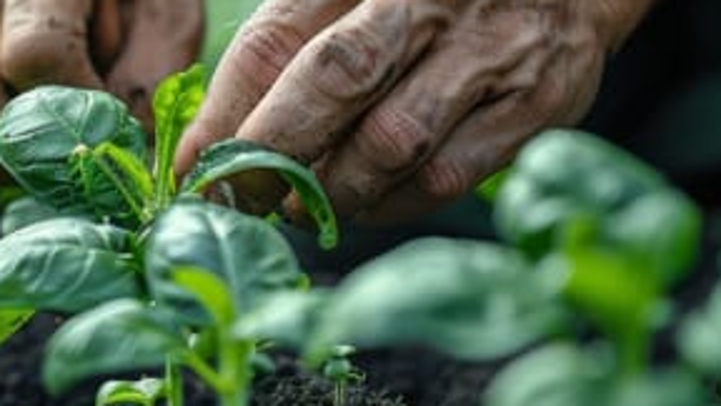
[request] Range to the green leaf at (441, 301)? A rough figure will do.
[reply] Maybe 43 cm.
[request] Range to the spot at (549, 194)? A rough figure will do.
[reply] Maybe 44 cm.
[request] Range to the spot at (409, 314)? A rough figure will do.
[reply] Maybe 43 cm.
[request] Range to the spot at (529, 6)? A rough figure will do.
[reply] Maybe 62 cm.
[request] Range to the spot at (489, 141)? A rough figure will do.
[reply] Maybe 61 cm.
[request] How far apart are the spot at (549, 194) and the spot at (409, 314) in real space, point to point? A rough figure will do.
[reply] About 4 cm, straight-line.
